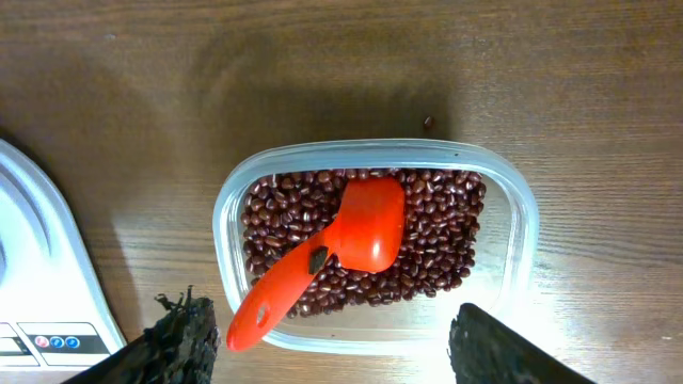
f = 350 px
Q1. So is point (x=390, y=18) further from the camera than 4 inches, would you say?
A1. yes

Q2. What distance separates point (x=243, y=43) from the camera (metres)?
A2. 0.214 metres

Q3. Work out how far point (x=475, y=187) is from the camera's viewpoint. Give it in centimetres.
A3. 19.5 centimetres

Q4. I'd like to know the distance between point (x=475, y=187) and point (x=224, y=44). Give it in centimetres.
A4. 17.4 centimetres

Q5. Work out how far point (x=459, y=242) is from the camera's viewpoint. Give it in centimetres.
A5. 20.8 centimetres

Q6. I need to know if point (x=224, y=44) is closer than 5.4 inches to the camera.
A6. no

